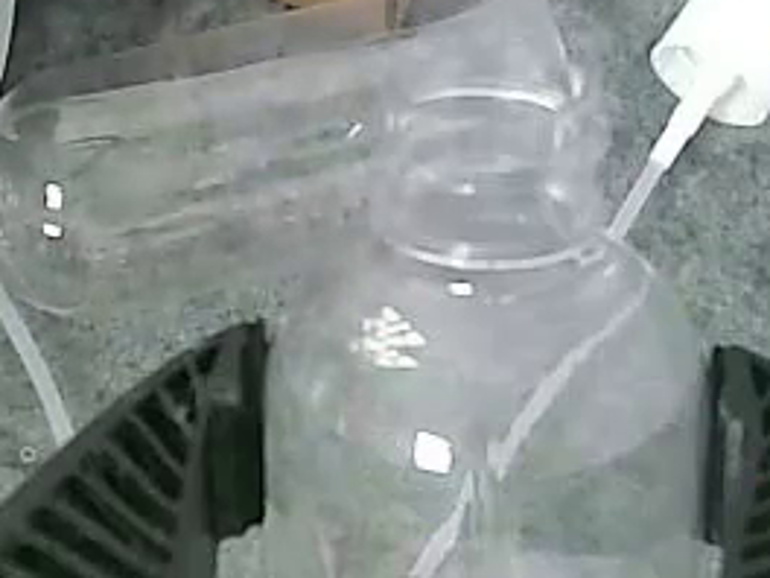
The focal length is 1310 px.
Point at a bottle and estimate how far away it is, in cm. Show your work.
Pixel: (424, 553)
Endpoints: (266, 475), (698, 475)
Size in the image = 698 - 266 = 432 px
Physical size ≈ 4.3 cm
Distance = focal length × physical size / size in the image = 1310 × 4.3 / 432 = 13.0 cm
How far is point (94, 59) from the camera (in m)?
0.25
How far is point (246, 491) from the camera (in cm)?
12.7
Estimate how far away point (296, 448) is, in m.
0.13
